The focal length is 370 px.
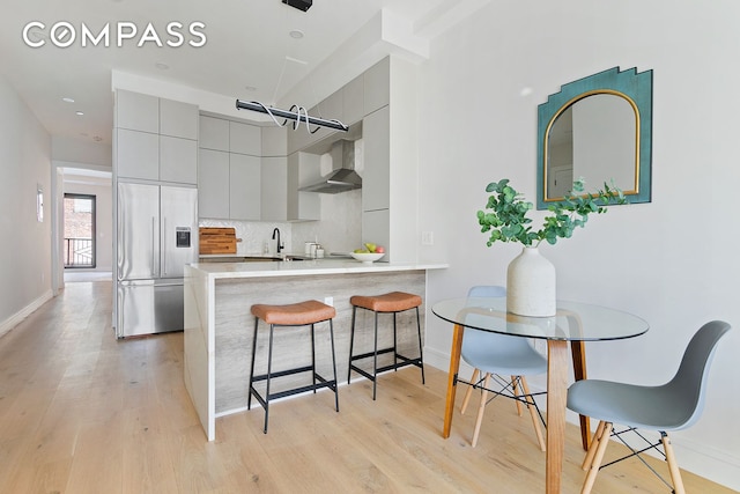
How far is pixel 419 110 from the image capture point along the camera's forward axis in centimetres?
346

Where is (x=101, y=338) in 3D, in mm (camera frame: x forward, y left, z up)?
(4164, 3025, -1028)

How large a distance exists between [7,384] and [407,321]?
313 centimetres

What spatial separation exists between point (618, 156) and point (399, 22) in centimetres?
214

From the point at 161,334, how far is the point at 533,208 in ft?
13.9

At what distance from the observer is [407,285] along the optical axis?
3.26 meters

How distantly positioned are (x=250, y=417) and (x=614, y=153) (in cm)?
270

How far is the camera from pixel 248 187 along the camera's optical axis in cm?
530

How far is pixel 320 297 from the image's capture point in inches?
109

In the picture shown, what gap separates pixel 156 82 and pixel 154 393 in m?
3.65

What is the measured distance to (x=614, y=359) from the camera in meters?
2.12

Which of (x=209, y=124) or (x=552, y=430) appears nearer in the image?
(x=552, y=430)

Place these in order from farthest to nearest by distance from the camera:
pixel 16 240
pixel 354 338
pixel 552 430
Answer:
pixel 16 240, pixel 354 338, pixel 552 430

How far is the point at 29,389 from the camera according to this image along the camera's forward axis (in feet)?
8.92

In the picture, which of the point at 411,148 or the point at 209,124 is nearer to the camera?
the point at 411,148

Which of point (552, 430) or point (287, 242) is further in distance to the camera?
point (287, 242)

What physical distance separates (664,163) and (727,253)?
0.52 m

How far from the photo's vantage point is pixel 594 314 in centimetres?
182

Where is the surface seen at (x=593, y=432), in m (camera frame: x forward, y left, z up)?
(2.15, -1.30, -1.08)

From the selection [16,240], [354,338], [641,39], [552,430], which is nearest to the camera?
[552,430]

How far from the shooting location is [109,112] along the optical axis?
554 centimetres

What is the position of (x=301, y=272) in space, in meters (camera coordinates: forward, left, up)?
(2.29, 0.43, -0.16)

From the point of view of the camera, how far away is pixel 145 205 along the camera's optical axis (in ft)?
14.0
